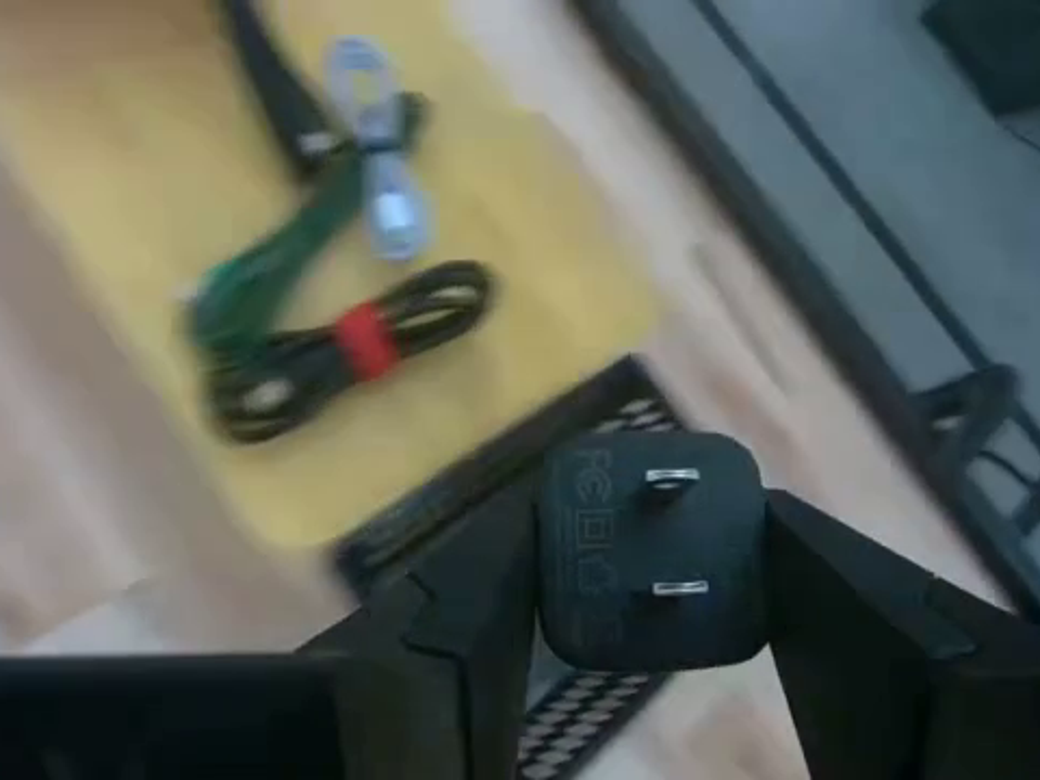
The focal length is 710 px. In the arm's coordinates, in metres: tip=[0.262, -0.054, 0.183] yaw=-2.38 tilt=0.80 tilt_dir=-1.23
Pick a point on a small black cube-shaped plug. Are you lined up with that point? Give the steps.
Small black cube-shaped plug: at (653, 497)
Spot straight below the gripper: (647, 514)
Gap right in the picture ≈ -0.008 m
Gap up in the picture ≈ -0.001 m
Picture right, in the arm's axes = (cos(yaw), sin(yaw)) = (cos(-2.38), sin(-2.38)) = (-0.724, -0.690)
Picture up, in the arm's axes = (-sin(yaw), cos(yaw)) = (0.690, -0.724)
Move = gap right × picture right + gap up × picture up = -0.008 × (-0.724, -0.690) + (-0.001) × (0.690, -0.724) = (0.005, 0.006) m
New position = tip + move = (0.262, -0.054) + (0.005, 0.006) = (0.267, -0.048) m
Length of the move = √(0.005² + 0.006²) = 0.008 m
Lined up (within 0.02 m)? 0.008 < 0.02, so yes
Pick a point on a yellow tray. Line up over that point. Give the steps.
Yellow tray: at (98, 79)
Spot straight below the gripper: (647, 514)
Gap right in the picture ≈ -0.156 m
Gap up in the picture ≈ 0.219 m
Picture right, in the arm's axes = (cos(yaw), sin(yaw)) = (cos(-2.38), sin(-2.38)) = (-0.724, -0.690)
Picture up, in the arm's axes = (-sin(yaw), cos(yaw)) = (0.690, -0.724)
Move = gap right × picture right + gap up × picture up = -0.156 × (-0.724, -0.690) + 0.219 × (0.690, -0.724) = (0.264, -0.051) m
New position = tip + move = (0.262, -0.054) + (0.264, -0.051) = (0.526, -0.105) m
Length of the move = √(0.264² + (-0.051)²) = 0.269 m
Already lined up (within 0.02 m)? 0.269 ≥ 0.02, so no
